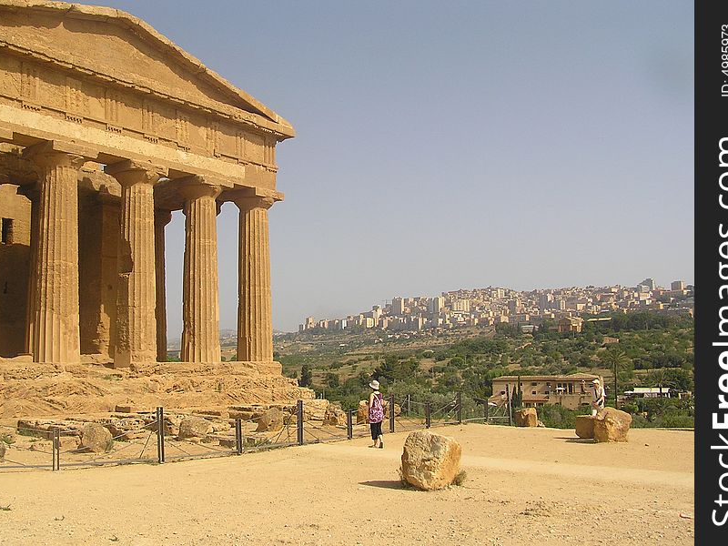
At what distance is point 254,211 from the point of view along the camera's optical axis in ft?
93.2

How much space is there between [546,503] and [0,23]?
18567 millimetres

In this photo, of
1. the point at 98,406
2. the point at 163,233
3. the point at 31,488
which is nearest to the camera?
the point at 31,488

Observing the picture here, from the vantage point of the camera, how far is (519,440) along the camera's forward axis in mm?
19262

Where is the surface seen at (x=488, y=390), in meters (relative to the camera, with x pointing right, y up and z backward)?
(8.31, -7.88, -54.75)

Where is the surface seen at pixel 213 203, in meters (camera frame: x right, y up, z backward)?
(-4.99, 2.31, -27.09)

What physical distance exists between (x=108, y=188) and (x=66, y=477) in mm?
17736

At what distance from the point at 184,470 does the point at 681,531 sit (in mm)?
8395

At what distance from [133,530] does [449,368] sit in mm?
65261

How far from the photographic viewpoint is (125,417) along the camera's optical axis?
2026 cm

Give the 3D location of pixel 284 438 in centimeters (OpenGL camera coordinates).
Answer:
(-192, -399, -1974)

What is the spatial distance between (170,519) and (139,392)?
13737mm

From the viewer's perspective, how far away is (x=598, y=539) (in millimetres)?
8422

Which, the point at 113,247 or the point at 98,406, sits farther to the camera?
the point at 113,247

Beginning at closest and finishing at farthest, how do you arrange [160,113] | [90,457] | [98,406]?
[90,457]
[98,406]
[160,113]

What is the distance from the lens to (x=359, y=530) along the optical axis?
8.92 metres

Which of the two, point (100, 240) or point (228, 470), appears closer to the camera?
point (228, 470)

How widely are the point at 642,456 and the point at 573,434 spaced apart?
191 inches

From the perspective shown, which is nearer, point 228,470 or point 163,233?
point 228,470

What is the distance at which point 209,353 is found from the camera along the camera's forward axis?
86.2ft

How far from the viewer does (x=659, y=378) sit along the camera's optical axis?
55380 millimetres

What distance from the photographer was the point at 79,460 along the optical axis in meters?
15.5

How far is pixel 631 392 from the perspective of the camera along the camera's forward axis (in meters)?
50.8
